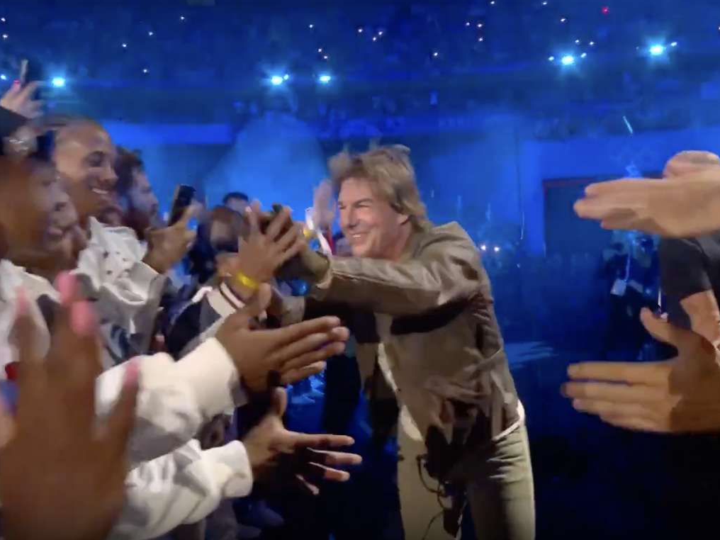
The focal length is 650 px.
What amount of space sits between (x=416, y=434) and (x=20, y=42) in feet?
3.89

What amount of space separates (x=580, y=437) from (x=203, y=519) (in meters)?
0.93

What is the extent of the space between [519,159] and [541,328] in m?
0.42

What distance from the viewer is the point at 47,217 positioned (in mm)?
1020

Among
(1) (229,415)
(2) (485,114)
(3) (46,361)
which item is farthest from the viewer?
(2) (485,114)

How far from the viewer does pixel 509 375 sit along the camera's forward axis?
1.43 meters

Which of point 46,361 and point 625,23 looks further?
point 625,23

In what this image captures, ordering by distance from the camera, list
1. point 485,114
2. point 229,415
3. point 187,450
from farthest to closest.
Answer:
point 485,114 → point 229,415 → point 187,450

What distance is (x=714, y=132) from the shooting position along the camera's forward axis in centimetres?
149

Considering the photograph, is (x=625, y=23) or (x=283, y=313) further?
(x=625, y=23)

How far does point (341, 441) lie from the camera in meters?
1.18

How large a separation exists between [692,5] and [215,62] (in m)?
1.10

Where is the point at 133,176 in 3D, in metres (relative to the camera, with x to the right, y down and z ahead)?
(-0.49, -0.20, 1.42)

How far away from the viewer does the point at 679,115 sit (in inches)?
59.1

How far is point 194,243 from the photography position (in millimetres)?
1413

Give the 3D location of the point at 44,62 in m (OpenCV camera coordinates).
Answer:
(-0.67, -0.44, 1.40)

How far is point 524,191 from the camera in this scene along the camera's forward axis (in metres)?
1.55

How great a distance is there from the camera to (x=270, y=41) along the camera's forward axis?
1.48 metres

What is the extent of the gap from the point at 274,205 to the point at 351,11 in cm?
56

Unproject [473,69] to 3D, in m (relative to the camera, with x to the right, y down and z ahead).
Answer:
(0.27, -0.47, 1.52)

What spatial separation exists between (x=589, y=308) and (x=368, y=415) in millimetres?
617

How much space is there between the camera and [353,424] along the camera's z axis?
153 centimetres
